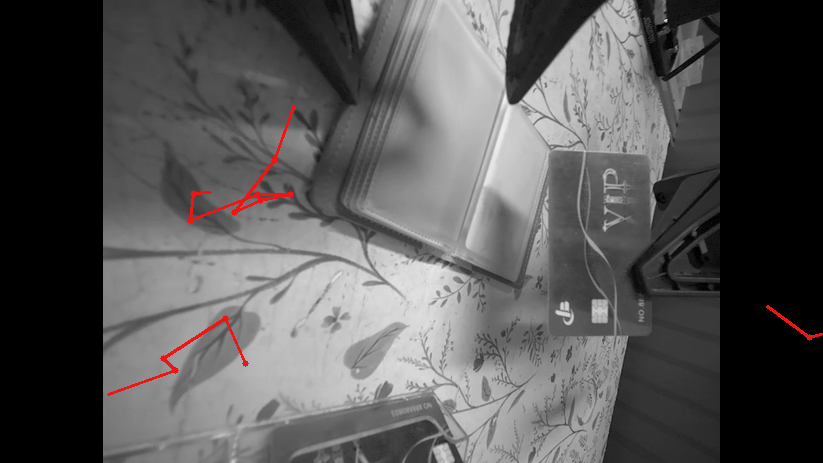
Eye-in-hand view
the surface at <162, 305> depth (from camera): 82 millimetres
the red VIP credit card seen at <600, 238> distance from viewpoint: 122 millimetres
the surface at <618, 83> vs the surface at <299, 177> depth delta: 175 millimetres
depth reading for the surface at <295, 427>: 104 millimetres
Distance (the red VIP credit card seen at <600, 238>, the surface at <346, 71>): 131 millimetres
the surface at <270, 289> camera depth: 98 millimetres
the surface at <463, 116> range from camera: 136 millimetres
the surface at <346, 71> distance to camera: 86 millimetres
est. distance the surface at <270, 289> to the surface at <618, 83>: 373 millimetres
